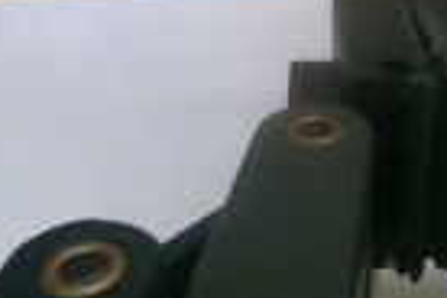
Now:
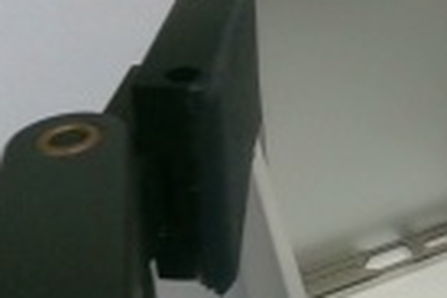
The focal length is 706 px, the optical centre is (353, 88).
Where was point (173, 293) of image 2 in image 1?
out of view
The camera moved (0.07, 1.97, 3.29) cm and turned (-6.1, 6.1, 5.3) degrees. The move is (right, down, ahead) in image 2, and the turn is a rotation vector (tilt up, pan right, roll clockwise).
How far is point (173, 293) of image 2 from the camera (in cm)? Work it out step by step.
In image 1: out of view, so can't triangulate
Estimated depth: about 19.8 cm
